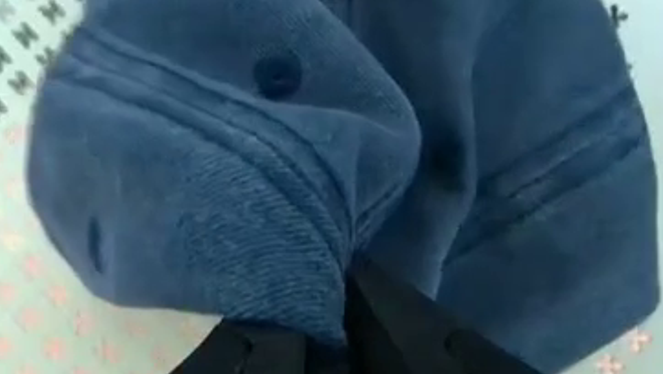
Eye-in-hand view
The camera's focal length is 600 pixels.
What's farther from the viewpoint: pixel 229,228 or the hat near 348,72?
Answer:
the hat near 348,72
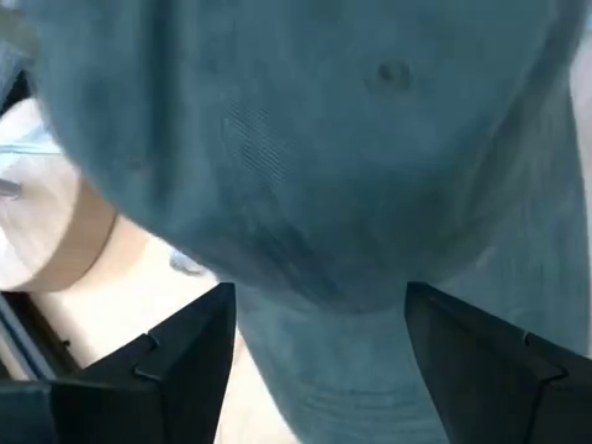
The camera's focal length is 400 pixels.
What's farther from the viewpoint: pixel 489,403 or pixel 163,295?
Answer:
pixel 163,295
